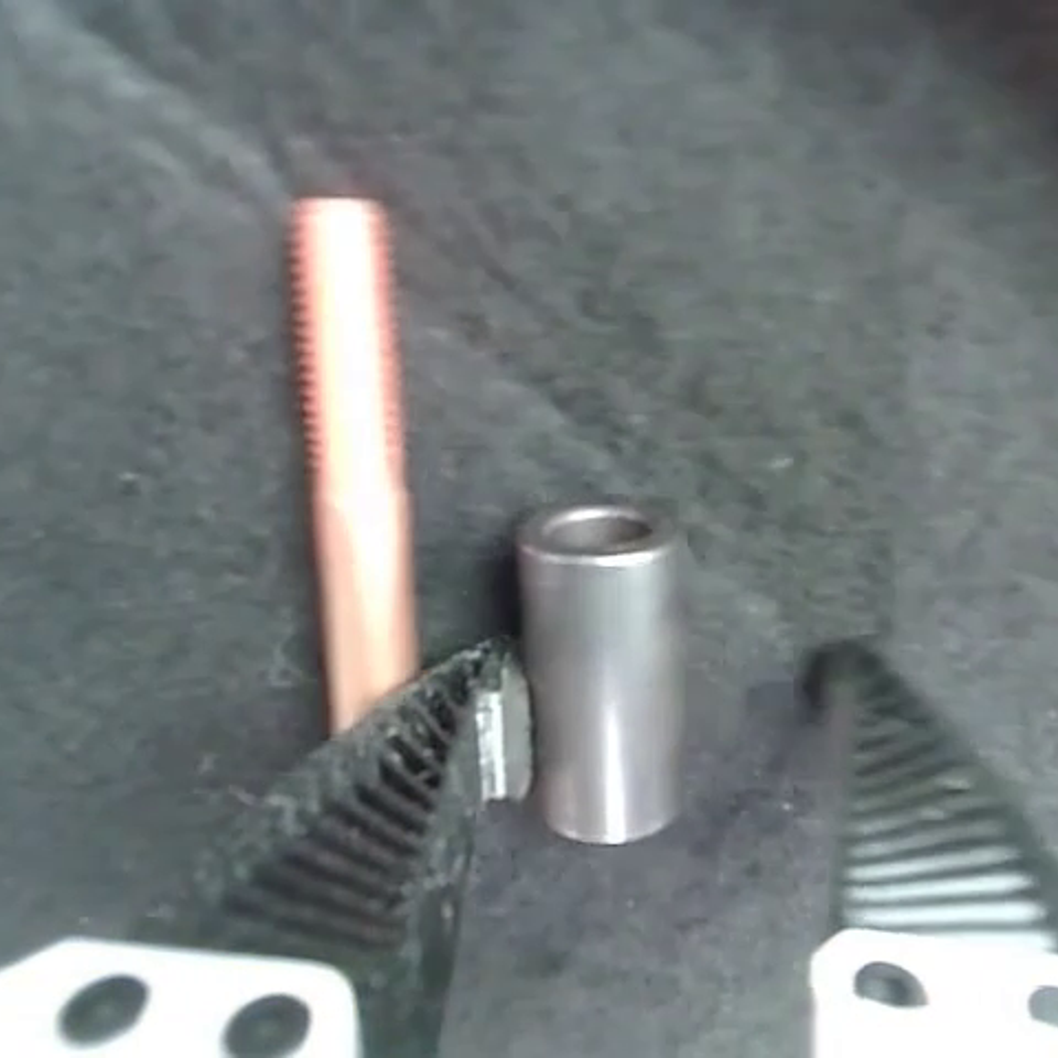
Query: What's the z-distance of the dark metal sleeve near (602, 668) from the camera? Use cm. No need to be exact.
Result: around 11 cm
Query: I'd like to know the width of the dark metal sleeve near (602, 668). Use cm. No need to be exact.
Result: around 2 cm
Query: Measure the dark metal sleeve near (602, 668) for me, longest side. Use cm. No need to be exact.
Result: around 4 cm
